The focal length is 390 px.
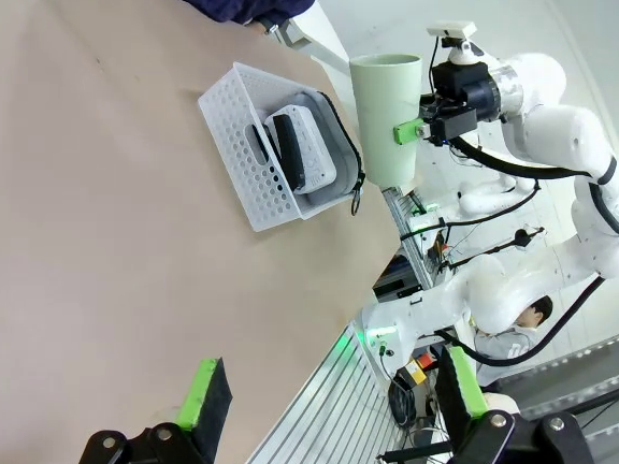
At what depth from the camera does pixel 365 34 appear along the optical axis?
3.349 meters

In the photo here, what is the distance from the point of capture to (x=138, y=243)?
0.324 meters

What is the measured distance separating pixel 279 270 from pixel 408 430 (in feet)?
2.753

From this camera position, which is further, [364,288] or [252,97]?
[364,288]

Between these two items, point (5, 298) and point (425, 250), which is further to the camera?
point (425, 250)

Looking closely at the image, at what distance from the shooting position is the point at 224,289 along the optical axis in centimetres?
40.3

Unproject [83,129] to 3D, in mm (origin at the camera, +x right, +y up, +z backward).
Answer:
(-205, 95, -305)

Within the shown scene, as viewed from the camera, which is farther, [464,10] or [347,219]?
[464,10]

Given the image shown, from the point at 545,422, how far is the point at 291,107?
568mm

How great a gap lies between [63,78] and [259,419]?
39.1 centimetres

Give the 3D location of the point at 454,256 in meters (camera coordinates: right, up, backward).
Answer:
(1.244, -0.202, -3.197)

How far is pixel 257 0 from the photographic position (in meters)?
0.622

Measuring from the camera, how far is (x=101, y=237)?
11.44 inches

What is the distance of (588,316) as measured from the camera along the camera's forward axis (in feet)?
10.191

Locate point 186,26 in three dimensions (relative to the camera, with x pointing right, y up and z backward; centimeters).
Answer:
(-18.7, 31.8, -52.2)

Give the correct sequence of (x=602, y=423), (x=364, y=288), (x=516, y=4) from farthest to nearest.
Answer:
1. (x=516, y=4)
2. (x=602, y=423)
3. (x=364, y=288)

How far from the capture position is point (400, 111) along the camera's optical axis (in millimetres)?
431

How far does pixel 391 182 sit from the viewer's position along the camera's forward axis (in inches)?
19.57

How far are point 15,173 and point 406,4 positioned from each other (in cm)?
371.1

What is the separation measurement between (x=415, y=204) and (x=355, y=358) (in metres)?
1.879

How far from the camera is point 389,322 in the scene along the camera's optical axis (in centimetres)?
99.1

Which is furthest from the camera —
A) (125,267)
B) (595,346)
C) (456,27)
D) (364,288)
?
(595,346)

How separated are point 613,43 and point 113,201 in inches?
154.66
